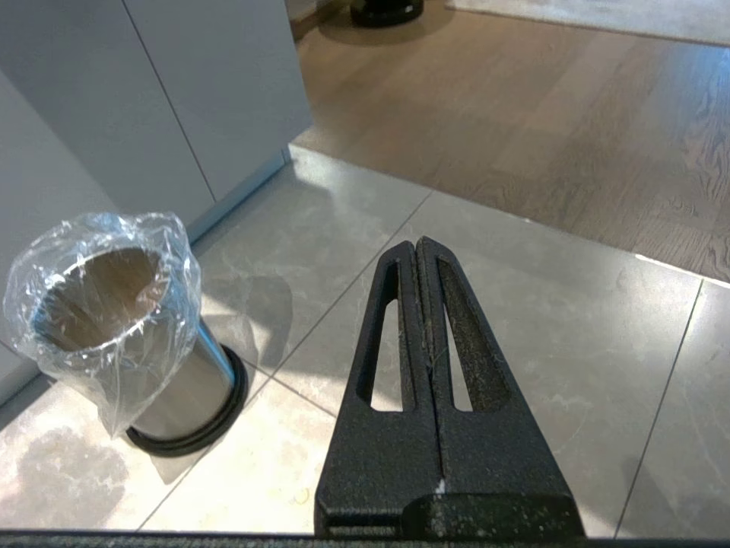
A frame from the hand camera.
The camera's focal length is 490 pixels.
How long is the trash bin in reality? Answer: 15.8 in
